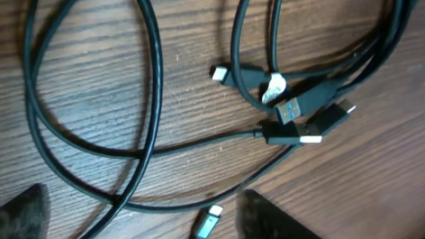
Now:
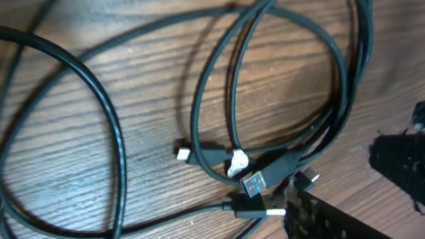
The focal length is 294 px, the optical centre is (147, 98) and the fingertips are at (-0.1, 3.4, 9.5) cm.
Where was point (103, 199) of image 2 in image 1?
[135, 118]
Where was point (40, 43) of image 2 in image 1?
out of view
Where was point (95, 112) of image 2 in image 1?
[131, 21]
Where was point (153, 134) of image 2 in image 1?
[189, 51]
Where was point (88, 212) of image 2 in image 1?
[120, 130]
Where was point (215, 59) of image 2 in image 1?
out of view
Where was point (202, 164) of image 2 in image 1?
[239, 86]
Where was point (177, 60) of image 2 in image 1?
out of view
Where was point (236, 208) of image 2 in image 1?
[268, 135]
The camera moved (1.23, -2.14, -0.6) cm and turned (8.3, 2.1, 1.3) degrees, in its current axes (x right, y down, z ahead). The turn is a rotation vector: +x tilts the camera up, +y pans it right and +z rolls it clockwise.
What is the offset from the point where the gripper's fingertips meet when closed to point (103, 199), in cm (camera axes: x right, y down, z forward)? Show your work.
In image 1: (135, 118)
Lens distortion: small
Corrected for the turn = (135, 118) rotated by (-8.3, -2.1, -1.3) degrees = (125, 162)
Shift in y = 162 - 199 = -37 px
Pixels from centre = 162 - 98 = 64 px
Depth = (focal length · move down - pixels from centre · move ahead) / shift = (294 · (-2.14) - 64 · (-0.6)) / (-37) = (-629.16 - (-38.4)) / (-37) = -590.76 / (-37) = 16.0 cm
Right of the camera = (x - centre x) · depth / focal length = (103 - 147) · 16.0 / 294 = -2.4 cm
Down from the camera = (y - centre y) · depth / focal length = (199 - 98) · 16.0 / 294 = 5.5 cm
Offset = (right, down, depth) - fingertips = (-2.4, 5.5, 16.0) - (-0.1, 3.4, 9.5) = (-2.3, 2.1, 6.5) cm
Between the fingers? no
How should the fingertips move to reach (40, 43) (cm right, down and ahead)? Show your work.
In image 1: out of view, so can't triangulate
Depth by eye ≈ 12.0 cm
Right of the camera = (x - centre x) · depth / focal length = (40 - 147) · 12.0 / 294 = -4.4 cm
Down from the camera = (y - centre y) · depth / focal length = (43 - 98) · 12.0 / 294 = -2.2 cm
Offset = (right, down, depth) - fingertips = (-4.4, -2.2, 12.0) - (-0.1, 3.4, 9.5) = (-4.3, -5.6, 2.5) cm
Between the fingers? no
